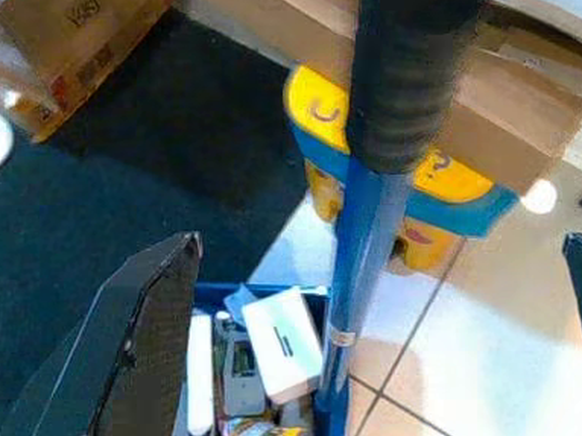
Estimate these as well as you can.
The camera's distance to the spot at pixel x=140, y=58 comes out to 1003 mm.
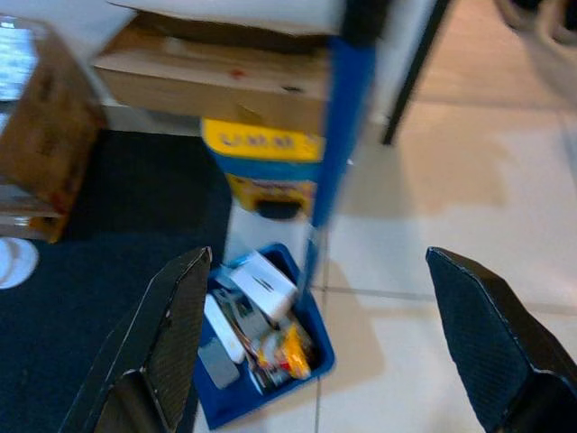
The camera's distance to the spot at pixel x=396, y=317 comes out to 787 mm.
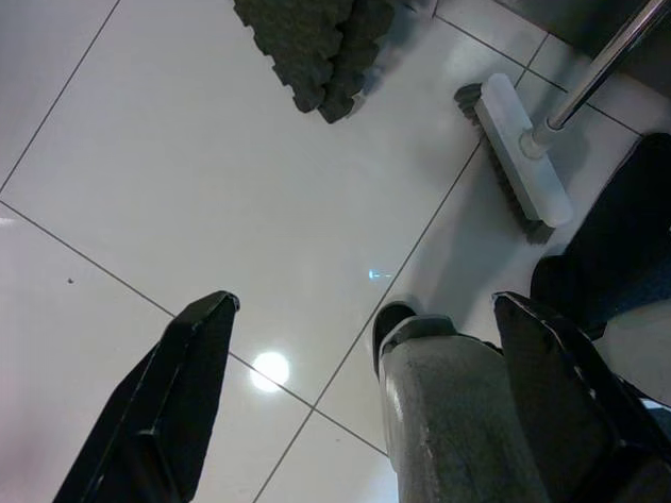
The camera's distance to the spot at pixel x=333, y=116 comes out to 583 mm.
